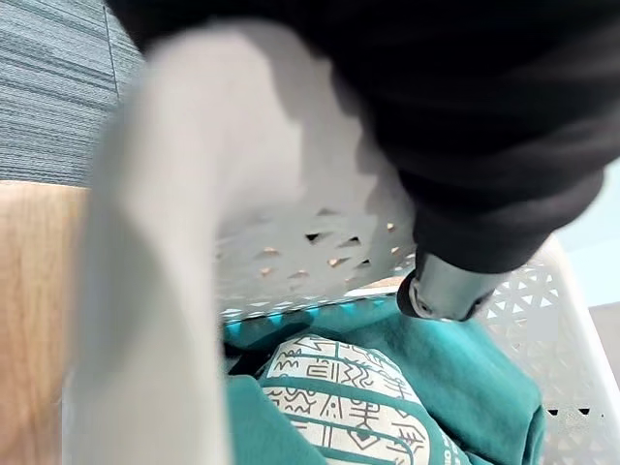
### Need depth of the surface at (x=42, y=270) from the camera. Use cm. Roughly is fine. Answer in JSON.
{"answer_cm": 11}

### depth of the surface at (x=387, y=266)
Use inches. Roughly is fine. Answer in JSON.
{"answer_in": 4}

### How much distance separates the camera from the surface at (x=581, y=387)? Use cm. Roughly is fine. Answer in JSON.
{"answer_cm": 18}

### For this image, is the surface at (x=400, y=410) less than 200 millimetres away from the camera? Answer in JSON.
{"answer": true}

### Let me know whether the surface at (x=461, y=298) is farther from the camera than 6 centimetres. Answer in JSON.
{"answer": true}

